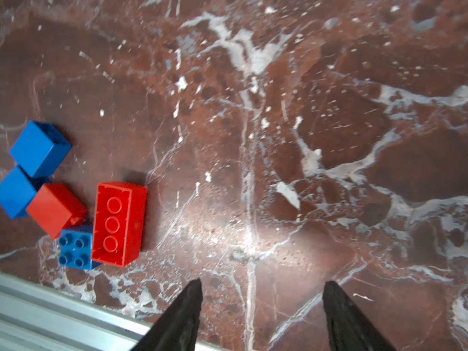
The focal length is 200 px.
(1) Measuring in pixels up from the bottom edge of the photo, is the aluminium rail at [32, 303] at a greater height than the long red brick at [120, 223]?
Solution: no
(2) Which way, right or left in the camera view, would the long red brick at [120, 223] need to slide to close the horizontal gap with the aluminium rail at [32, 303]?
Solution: left
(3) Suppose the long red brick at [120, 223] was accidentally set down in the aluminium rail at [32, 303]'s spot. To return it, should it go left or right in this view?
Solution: right
